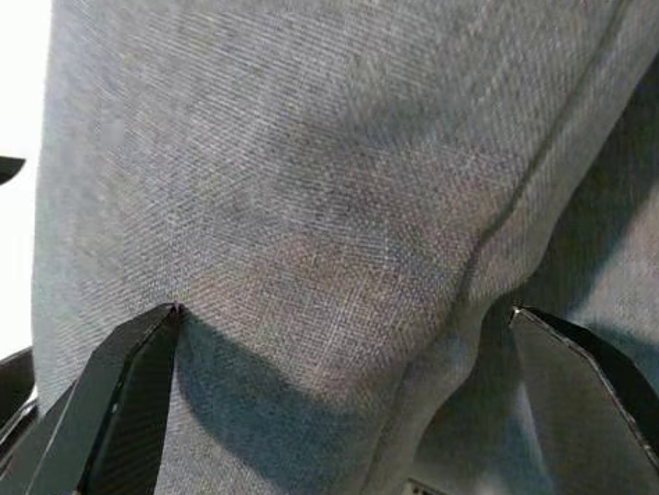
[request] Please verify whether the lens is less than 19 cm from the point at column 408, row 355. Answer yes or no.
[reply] Yes.
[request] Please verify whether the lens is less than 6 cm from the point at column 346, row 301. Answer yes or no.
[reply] No.
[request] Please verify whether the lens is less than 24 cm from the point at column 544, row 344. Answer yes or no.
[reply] Yes.
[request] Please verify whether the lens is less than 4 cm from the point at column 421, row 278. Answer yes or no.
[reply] No.
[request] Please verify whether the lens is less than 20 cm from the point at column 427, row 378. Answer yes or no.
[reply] Yes.
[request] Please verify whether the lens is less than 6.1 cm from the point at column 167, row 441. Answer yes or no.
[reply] No.
